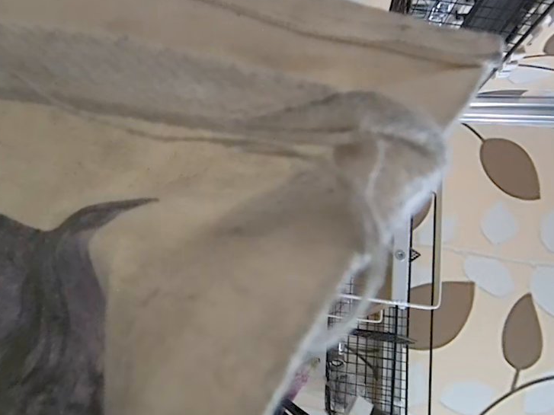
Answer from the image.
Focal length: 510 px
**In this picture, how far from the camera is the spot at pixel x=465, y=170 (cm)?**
Close to 98.4 centimeters.

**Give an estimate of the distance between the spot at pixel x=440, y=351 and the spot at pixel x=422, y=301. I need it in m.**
Just about 0.077 meters.

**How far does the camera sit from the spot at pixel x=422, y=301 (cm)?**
The spot at pixel x=422, y=301 sits about 91.9 centimeters away.

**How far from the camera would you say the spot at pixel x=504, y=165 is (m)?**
It's roughly 0.990 meters from the lens.

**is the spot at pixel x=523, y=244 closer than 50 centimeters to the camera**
No.

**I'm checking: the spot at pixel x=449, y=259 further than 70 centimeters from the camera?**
Yes.

